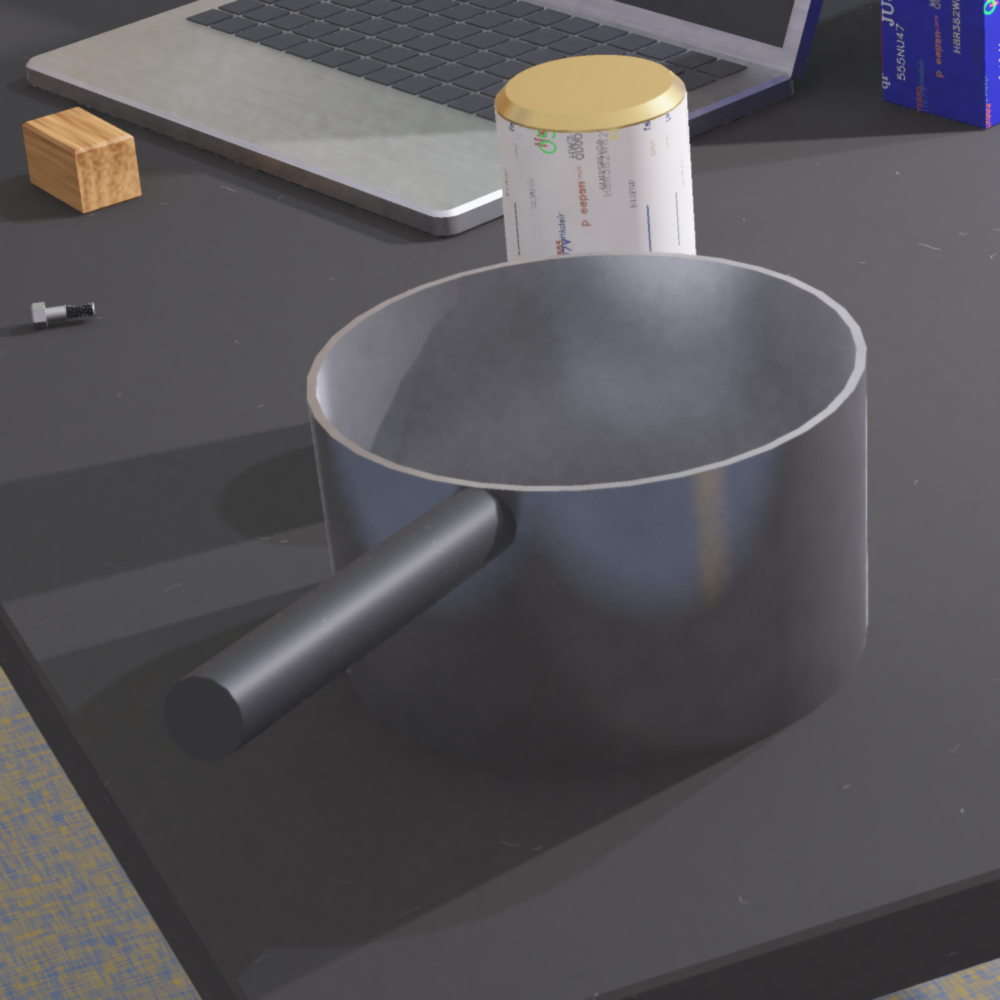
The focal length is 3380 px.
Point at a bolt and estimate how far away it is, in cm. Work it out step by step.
Pixel: (57, 314)
Endpoints: (32, 317), (93, 308)
Size in pixels = √((93 - 32)² + (317 - 308)²) = 62 px
Actual size ≈ 2.4 cm
Depth = focal length × actual size / size in pixels = 3380 × 2.4 / 62 = 130.8 cm
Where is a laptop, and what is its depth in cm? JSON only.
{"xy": [408, 83], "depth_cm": 149.4}
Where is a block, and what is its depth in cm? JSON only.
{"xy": [82, 160], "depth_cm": 141.0}
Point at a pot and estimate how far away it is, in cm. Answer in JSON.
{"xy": [583, 573], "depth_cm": 96.3}
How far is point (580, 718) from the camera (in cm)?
98.7
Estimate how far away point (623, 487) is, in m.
0.950
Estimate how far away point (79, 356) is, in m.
1.292
